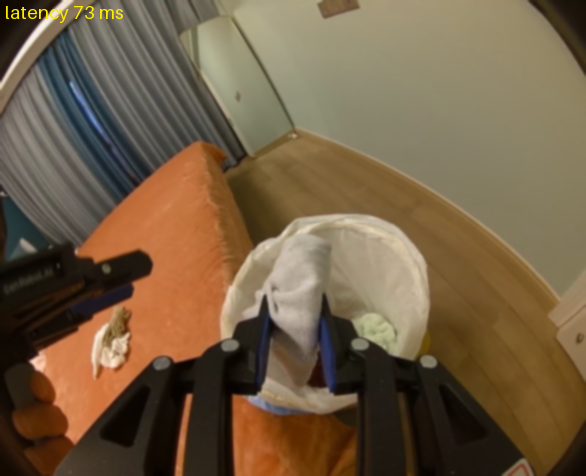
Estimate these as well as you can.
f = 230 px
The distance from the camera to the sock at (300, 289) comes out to 107 mm.
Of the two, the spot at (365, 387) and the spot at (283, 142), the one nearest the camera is the spot at (365, 387).
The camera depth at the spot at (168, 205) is 725 mm.
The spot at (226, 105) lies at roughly 1618 mm from the camera.
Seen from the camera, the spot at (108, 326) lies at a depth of 392 mm.
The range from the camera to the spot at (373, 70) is 679 mm.
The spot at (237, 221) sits 736 mm from the camera.
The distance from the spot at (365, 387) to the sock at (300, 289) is 58 mm.
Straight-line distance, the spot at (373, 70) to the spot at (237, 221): 817 mm.
